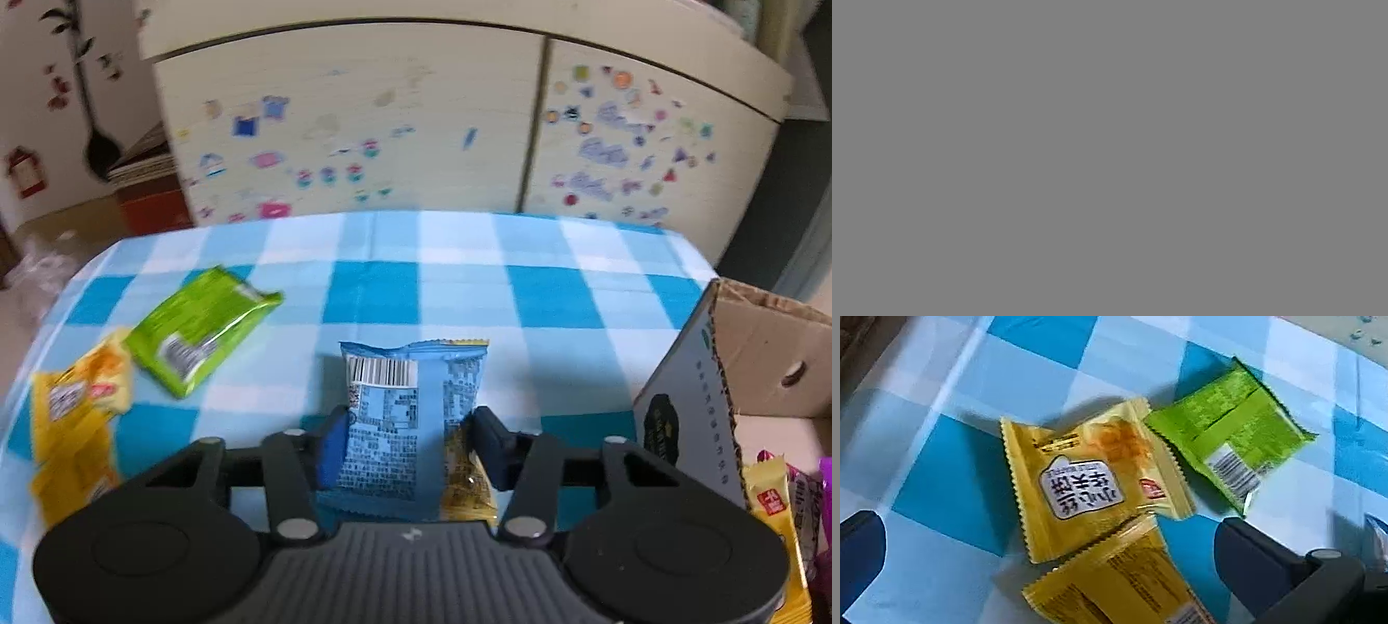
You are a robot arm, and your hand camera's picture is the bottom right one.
Input: need width of the green packet at <1230, 438>
Output: 5.9 cm.
Input: Find the depth of the green packet at <1230, 438>.
Output: 27.4 cm.
